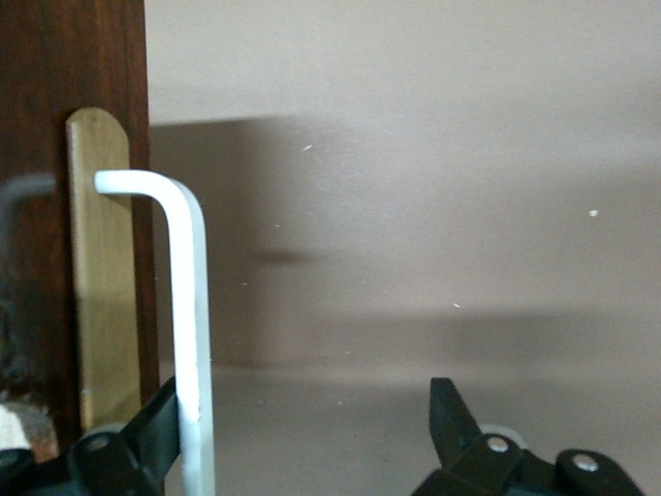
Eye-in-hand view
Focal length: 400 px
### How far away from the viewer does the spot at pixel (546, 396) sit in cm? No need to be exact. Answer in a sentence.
The spot at pixel (546, 396) appears at a camera distance of 26 cm.

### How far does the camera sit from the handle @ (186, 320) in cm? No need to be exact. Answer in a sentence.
Looking through the camera, the handle @ (186, 320) is about 12 cm away.

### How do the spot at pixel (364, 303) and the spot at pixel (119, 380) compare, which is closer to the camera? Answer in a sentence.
In the comparison between the spot at pixel (364, 303) and the spot at pixel (119, 380), the closer to the camera is the spot at pixel (119, 380).

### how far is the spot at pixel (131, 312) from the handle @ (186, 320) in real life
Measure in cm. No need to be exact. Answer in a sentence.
The distance from the handle @ (186, 320) to the spot at pixel (131, 312) is 3 cm.

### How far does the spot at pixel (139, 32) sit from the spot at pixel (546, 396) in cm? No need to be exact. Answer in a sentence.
The straight-line distance between the spot at pixel (546, 396) and the spot at pixel (139, 32) is 29 cm.

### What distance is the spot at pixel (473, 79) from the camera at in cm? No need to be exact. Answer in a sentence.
The spot at pixel (473, 79) lies at roughly 25 cm from the camera.

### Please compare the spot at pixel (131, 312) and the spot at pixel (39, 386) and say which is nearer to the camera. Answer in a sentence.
Of the spot at pixel (131, 312) and the spot at pixel (39, 386), the shallower in depth is the spot at pixel (39, 386).

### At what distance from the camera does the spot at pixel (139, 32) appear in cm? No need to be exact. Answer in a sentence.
The distance from the camera to the spot at pixel (139, 32) is 15 cm.

